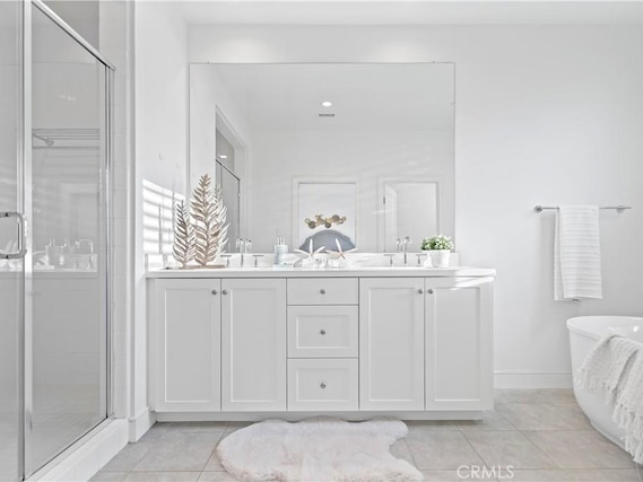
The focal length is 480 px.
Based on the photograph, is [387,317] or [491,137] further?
[491,137]

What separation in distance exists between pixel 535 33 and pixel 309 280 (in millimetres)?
2344

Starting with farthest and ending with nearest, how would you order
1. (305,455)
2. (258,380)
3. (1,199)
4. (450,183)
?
(450,183) → (258,380) → (305,455) → (1,199)

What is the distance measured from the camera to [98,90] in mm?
2242

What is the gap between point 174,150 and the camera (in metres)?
3.03

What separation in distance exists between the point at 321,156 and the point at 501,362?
6.14 ft

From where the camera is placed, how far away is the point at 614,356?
208 cm

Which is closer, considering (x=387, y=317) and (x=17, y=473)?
(x=17, y=473)

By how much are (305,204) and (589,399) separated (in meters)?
1.98

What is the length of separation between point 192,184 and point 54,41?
4.58 feet

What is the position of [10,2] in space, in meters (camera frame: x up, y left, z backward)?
(0.82, 1.07, -1.65)

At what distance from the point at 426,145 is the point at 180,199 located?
1.68 metres

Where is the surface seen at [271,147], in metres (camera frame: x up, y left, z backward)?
(0.64, 0.34, -3.24)

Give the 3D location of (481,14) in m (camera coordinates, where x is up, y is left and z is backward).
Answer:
(1.50, -1.06, -3.12)

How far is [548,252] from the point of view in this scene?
3257 mm

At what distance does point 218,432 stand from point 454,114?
8.15ft

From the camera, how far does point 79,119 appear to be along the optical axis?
2.08 m

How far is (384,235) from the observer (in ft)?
10.5

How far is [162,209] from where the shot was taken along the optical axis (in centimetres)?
277

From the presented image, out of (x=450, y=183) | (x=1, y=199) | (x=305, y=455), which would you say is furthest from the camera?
(x=450, y=183)

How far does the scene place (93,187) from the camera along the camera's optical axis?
2.18 m

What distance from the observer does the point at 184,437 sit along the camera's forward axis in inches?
96.3

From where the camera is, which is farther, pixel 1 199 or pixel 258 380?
pixel 258 380
